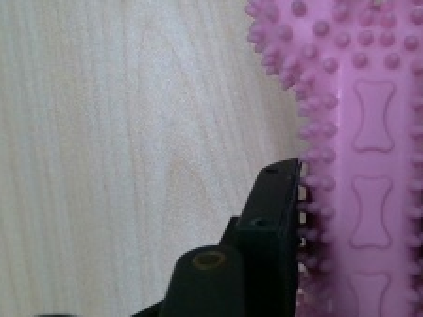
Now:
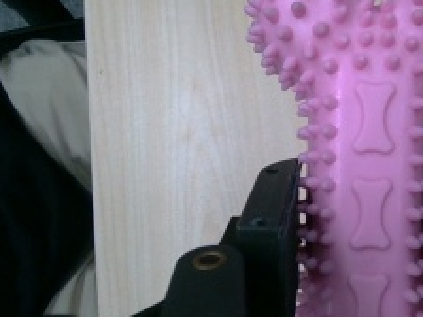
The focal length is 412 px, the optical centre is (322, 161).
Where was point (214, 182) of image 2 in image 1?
[181, 87]
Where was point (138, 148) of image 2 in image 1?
[26, 31]
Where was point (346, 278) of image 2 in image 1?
moved
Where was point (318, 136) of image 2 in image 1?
moved
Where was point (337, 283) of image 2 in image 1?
moved
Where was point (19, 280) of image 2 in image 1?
out of view
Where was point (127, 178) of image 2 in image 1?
[10, 91]
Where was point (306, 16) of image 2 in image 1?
moved
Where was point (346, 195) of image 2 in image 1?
moved
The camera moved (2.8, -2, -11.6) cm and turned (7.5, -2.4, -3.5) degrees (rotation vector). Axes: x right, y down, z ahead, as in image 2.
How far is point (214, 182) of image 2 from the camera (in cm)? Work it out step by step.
Match in image 1: (181, 87)
Lens distortion: small
Corrected for the turn = (181, 87) rotated by (-7.5, 2.4, 3.5) degrees = (205, 135)
Shift in y = 135 − 182 = -47 px
Pixels from centre = 135 − 161 = -26 px
Depth = (focal length × move down − pixels from centre × move ahead) / shift = (412 × (-2) − (-26) × (-11.6)) / (-47) = (-824 − 301.6) / (-47) = -1125.6 / (-47) = 23.9 cm
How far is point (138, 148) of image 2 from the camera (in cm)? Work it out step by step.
Match in image 1: (26, 31)
Lens distortion: small
Corrected for the turn = (26, 31) rotated by (-7.5, 2.4, 3.5) degrees = (67, 75)
Shift in y = 75 − 148 = -73 px
Pixels from centre = 75 − 161 = -86 px
Depth = (focal length × move down − pixels from centre × move ahead) / shift = (412 × (-2) − (-86) × (-11.6)) / (-73) = (-824 − 997.6) / (-73) = -1821.6 / (-73) = 25.0 cm
